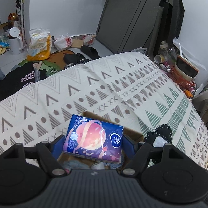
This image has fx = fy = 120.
Prompt: The open cardboard box near <134, 134> or the blue tissue pack near <94, 139>: which one is farther away from the camera? Answer in a sentence.
Response: Seen from the camera, of the open cardboard box near <134, 134> and the blue tissue pack near <94, 139> the further one is the open cardboard box.

Prompt: What length does the blue tissue pack near <94, 139> have? Answer in a sentence.
Response: Measured along its longest side, the blue tissue pack near <94, 139> is about 6.7 centimeters.

